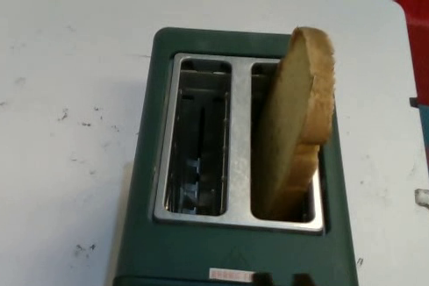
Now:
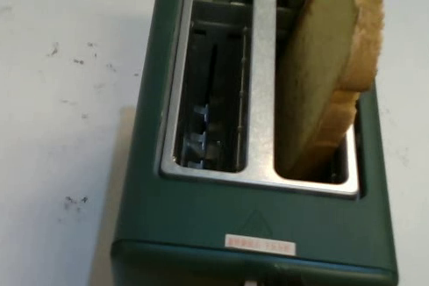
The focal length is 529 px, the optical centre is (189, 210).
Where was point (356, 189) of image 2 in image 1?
[321, 226]
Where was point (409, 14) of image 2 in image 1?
[384, 68]
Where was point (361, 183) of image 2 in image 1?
[326, 221]
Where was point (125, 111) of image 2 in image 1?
[128, 167]
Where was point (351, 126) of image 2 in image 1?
[316, 173]
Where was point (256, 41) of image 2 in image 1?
[234, 104]
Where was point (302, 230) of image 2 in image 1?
[276, 262]
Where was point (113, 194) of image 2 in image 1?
[118, 241]
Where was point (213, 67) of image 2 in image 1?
[202, 126]
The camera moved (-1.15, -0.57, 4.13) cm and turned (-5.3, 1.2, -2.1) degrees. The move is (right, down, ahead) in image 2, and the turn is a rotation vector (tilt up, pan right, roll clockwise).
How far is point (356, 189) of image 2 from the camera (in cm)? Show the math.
Same point in image 1: (321, 226)
Lens distortion: small
Corrected for the turn = (321, 226) rotated by (5.3, -1.2, 2.1) degrees = (310, 182)
Disparity in x = 310 - 356 = -46 px
Pixels from centre = 310 - 189 = 121 px
Depth = (focal length * move right - pixels from centre * move ahead) / disparity = (529 * (-1.15) - 121 * 4.13) / (-46) = (-608.35 - 499.73) / (-46) = -1108.08 / (-46) = 24.1 cm
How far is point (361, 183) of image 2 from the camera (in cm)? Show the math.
Same point in image 1: (326, 221)
Lens distortion: small
Corrected for the turn = (326, 221) rotated by (5.3, -1.2, 2.1) degrees = (315, 177)
Disparity in x = 315 - 361 = -46 px
Pixels from centre = 315 - 189 = 126 px
Depth = (focal length * move right - pixels from centre * move ahead) / disparity = (529 * (-1.15) - 126 * 4.13) / (-46) = (-608.35 - 520.38) / (-46) = -1128.73 / (-46) = 24.5 cm
